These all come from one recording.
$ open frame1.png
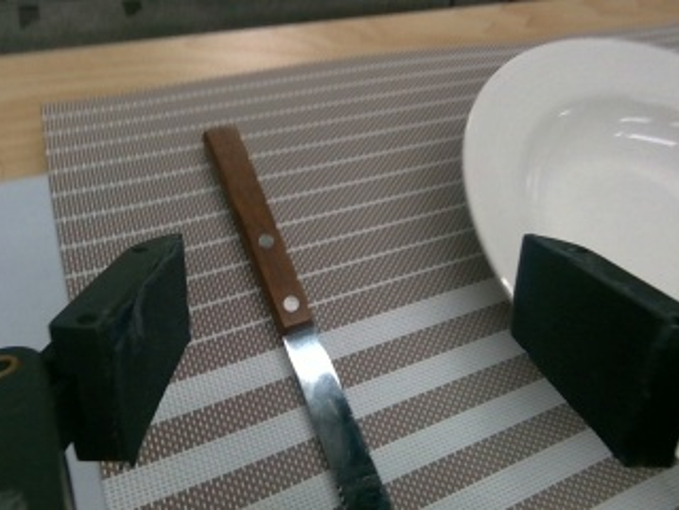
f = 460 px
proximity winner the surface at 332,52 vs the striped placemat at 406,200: striped placemat at 406,200
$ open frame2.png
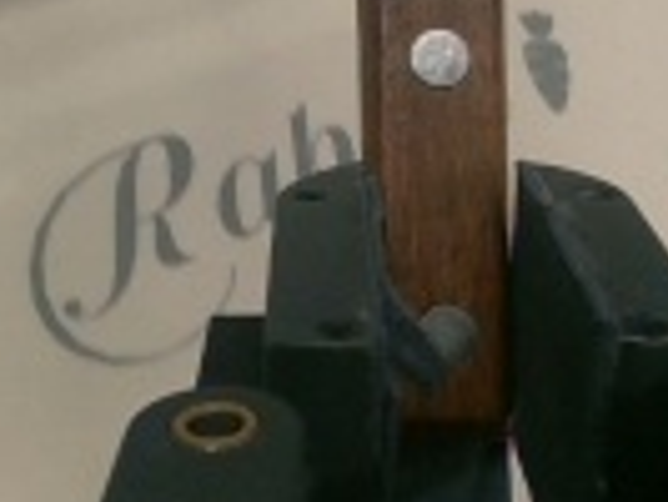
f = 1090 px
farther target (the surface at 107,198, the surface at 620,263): surface at 107,198
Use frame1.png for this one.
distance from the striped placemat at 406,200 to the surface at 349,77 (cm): 8.6
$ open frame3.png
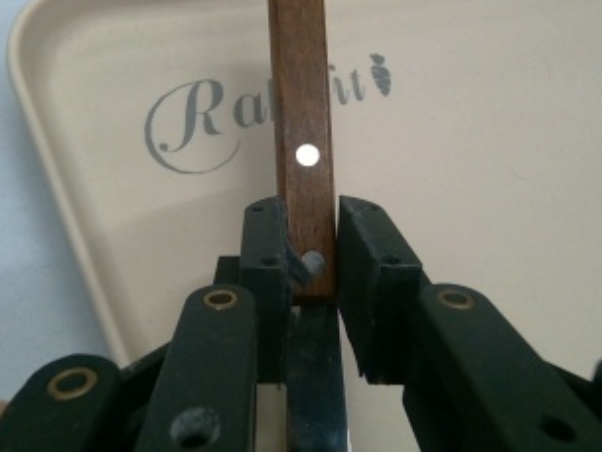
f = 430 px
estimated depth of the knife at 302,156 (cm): 9.7
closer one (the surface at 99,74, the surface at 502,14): surface at 99,74
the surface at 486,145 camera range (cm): 18.0
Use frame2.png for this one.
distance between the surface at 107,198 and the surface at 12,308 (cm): 2.2
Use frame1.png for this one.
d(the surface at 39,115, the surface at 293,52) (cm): 14.7
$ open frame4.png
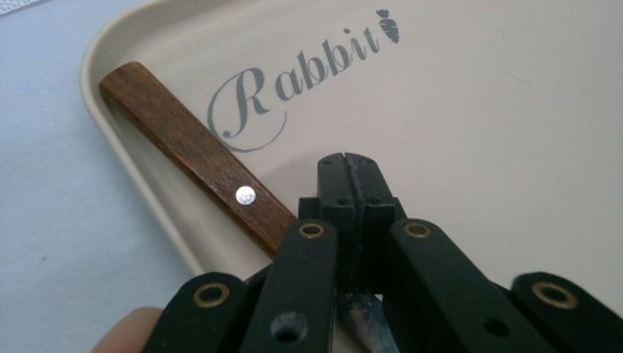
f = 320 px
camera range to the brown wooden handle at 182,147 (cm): 10.3
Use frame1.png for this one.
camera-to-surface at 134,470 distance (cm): 14.2
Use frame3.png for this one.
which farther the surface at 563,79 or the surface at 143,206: surface at 563,79
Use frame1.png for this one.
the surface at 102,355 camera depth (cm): 6.3
